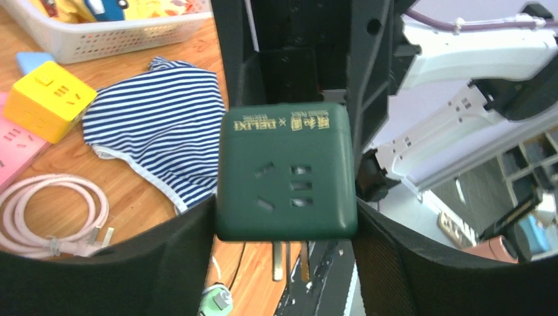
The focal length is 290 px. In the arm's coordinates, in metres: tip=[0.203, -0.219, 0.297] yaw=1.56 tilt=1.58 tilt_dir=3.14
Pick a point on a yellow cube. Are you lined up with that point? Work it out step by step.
Yellow cube: pixel (51, 98)
Where the gripper would land, going straight down: (282, 196)
Offset right in the picture ≈ -0.189 m
Offset up in the picture ≈ 0.166 m
Picture right, in the arm's axes = (cos(yaw), sin(yaw)) = (cos(1.56), sin(1.56)) = (0.011, 1.000)
Picture up, in the arm's axes = (-sin(yaw), cos(yaw)) = (-1.000, 0.011)
Move = offset right × picture right + offset up × picture up = -0.189 × (0.011, 1.000) + 0.166 × (-1.000, 0.011) = (-0.168, -0.187) m
New position = tip + move = (0.203, -0.219) + (-0.168, -0.187) = (0.035, -0.406) m
Distance to move = √((-0.168)² + (-0.187)²) = 0.251 m
Lined up (within 0.02 m)? 0.251 ≥ 0.02, so no
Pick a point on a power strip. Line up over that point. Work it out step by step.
Power strip: pixel (22, 145)
Where the gripper would land, going straight down: (282, 196)
Offset right in the picture ≈ -0.203 m
Offset up in the picture ≈ 0.135 m
Picture right, in the arm's axes = (cos(yaw), sin(yaw)) = (cos(1.56), sin(1.56)) = (0.011, 1.000)
Picture up, in the arm's axes = (-sin(yaw), cos(yaw)) = (-1.000, 0.011)
Move = offset right × picture right + offset up × picture up = -0.203 × (0.011, 1.000) + 0.135 × (-1.000, 0.011) = (-0.137, -0.202) m
New position = tip + move = (0.203, -0.219) + (-0.137, -0.202) = (0.066, -0.421) m
Distance to move = √((-0.137)² + (-0.202)²) = 0.244 m
Lined up already (within 0.02 m)? 0.244 ≥ 0.02, so no
